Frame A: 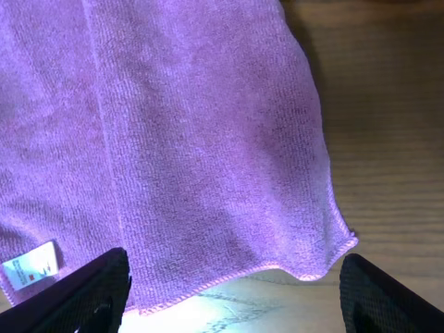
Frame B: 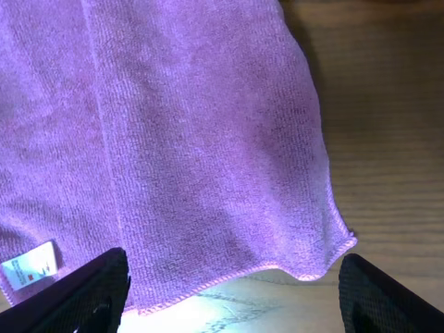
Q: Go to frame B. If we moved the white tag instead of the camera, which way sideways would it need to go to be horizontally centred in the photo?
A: Right.
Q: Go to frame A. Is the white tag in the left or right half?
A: Left.
